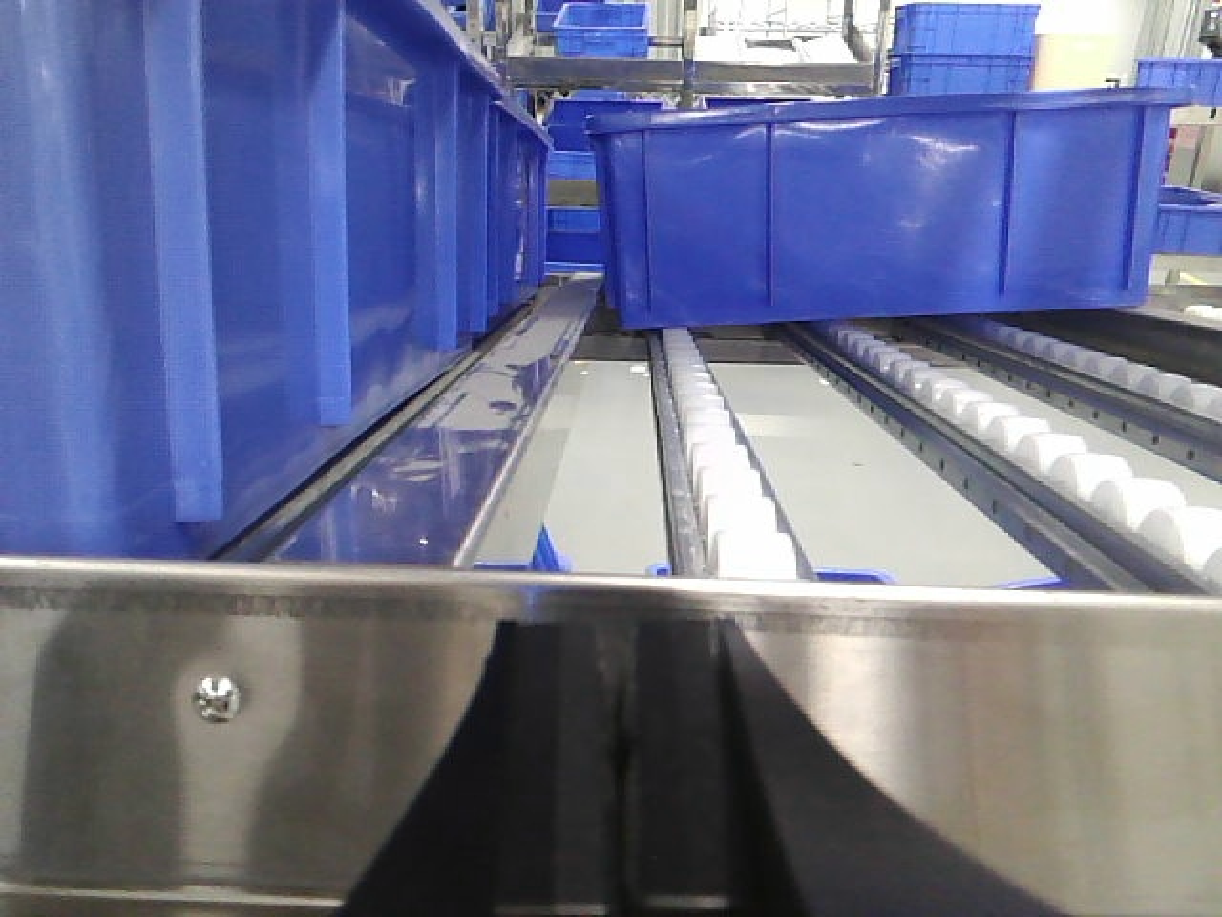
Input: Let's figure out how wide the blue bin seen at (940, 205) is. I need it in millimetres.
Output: 164 mm
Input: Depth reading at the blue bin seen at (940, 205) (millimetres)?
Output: 744 mm
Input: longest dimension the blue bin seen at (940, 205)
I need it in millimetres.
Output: 429 mm
